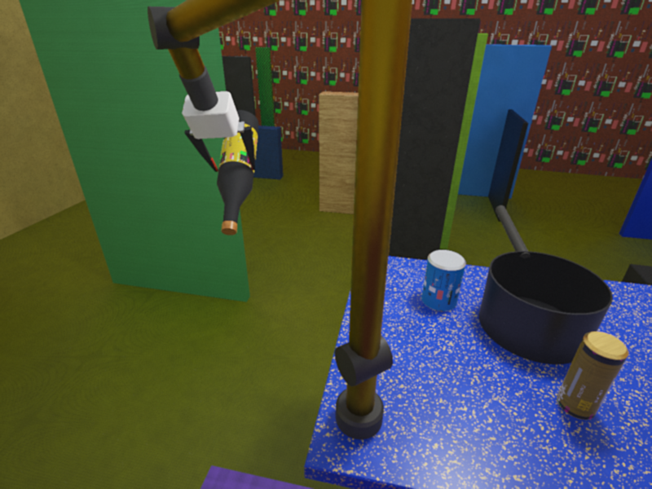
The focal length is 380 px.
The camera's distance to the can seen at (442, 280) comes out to 29.4 inches.
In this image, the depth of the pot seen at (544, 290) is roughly 31.5 inches.
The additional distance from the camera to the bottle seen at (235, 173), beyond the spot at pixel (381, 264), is 14.8 inches.
